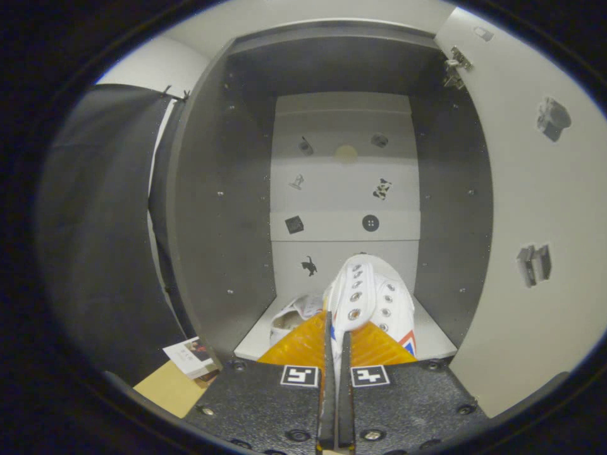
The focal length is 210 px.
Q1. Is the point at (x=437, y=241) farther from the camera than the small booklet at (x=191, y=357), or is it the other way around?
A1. The small booklet at (x=191, y=357).

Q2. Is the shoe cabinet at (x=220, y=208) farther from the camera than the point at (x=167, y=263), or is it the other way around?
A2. The point at (x=167, y=263).

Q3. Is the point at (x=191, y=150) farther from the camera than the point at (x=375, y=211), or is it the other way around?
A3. The point at (x=375, y=211).

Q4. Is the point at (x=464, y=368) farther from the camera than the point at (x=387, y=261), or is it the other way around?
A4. The point at (x=387, y=261).

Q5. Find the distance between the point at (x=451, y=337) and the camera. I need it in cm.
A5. About 22.0 cm.

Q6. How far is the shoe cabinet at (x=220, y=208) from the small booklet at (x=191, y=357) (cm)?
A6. About 53.3 cm.

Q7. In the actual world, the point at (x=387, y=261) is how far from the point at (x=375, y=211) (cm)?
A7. About 13.5 cm.

